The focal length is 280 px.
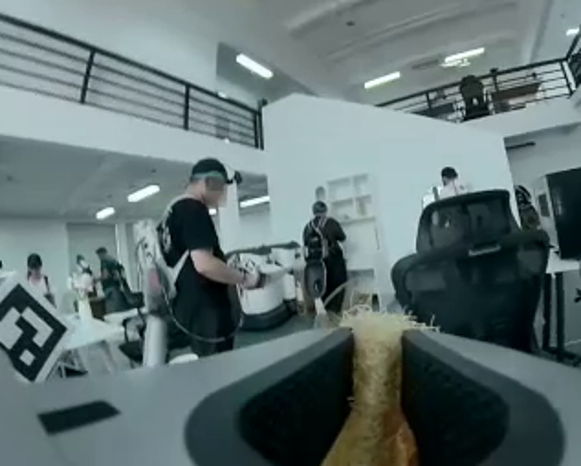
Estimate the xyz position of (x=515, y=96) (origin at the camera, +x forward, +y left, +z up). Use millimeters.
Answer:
(3550, -4060, 2523)

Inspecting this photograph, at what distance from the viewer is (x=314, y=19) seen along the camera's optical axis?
5082 millimetres

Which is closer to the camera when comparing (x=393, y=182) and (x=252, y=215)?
(x=393, y=182)

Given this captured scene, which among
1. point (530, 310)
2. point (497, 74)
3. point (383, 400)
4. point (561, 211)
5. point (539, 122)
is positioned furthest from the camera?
point (497, 74)

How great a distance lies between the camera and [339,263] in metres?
3.526

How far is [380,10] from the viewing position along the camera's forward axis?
15.162 feet

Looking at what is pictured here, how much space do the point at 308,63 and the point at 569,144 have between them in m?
6.035

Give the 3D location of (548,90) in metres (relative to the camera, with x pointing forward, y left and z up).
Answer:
(3.095, -4.534, 2.543)

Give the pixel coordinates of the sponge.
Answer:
(365, 457)

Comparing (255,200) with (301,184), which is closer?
(301,184)

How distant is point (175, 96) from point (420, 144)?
3.644 meters

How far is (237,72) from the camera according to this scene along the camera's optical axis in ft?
17.010

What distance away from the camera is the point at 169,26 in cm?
371.3

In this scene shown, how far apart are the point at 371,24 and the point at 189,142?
4.763 metres

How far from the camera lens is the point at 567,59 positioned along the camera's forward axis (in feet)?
8.839

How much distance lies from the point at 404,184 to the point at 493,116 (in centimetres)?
243.9

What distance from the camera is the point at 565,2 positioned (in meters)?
2.235

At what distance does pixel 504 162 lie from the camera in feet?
9.016
